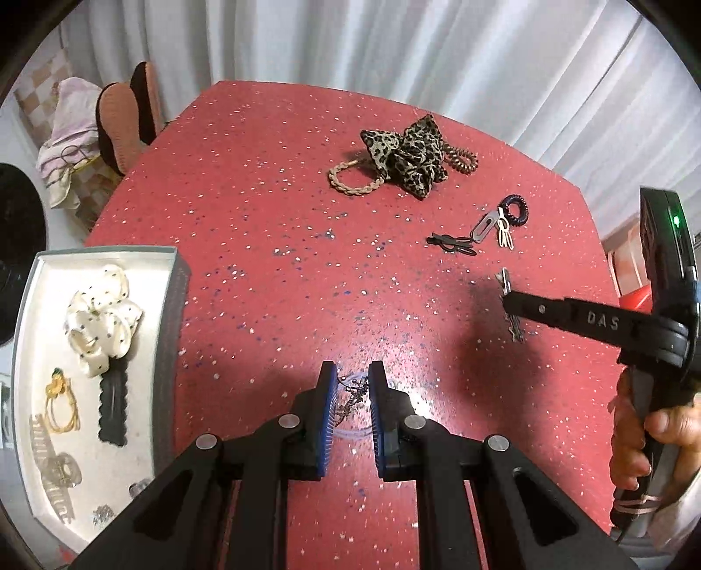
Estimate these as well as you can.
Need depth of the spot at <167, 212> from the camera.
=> 8.2 inches
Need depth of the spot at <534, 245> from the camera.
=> 11.2 inches
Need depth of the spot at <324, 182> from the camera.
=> 9.9 inches
